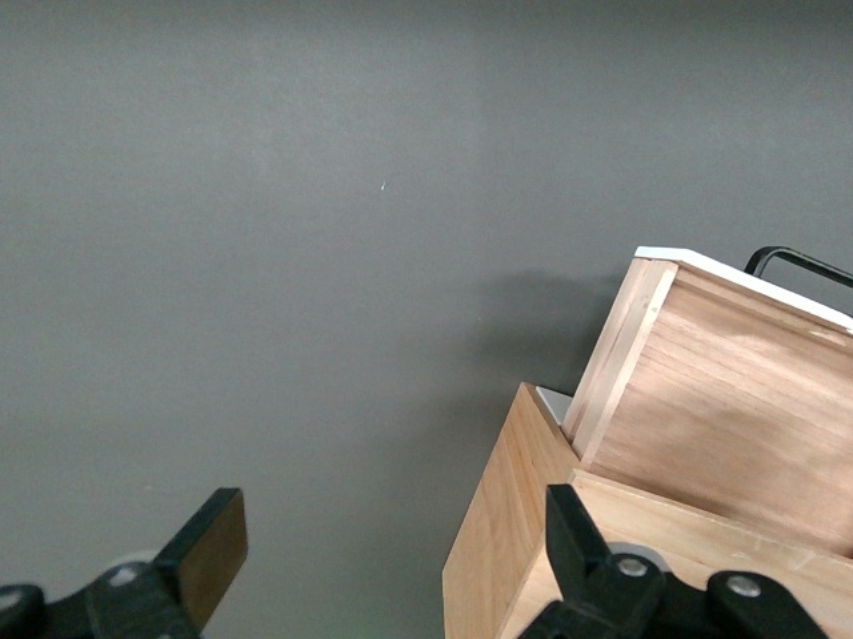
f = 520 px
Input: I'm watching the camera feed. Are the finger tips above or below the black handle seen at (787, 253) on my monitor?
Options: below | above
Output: below
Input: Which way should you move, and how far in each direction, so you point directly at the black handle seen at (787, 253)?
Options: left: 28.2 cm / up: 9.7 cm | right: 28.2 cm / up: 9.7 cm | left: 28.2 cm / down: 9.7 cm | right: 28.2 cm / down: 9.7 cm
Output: right: 28.2 cm / up: 9.7 cm
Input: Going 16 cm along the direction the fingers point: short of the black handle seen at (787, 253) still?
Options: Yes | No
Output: Yes
